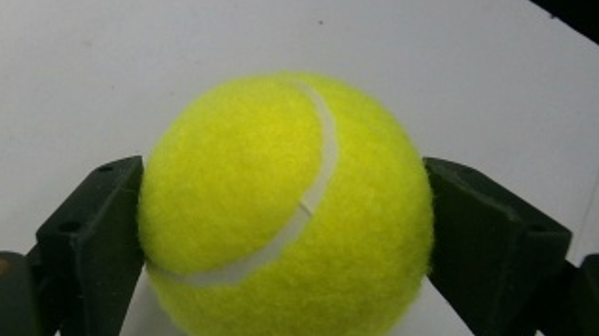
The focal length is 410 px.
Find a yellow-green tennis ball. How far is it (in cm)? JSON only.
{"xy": [285, 204], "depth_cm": 7.8}
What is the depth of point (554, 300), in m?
0.076
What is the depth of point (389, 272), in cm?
8.3
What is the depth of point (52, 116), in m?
0.145
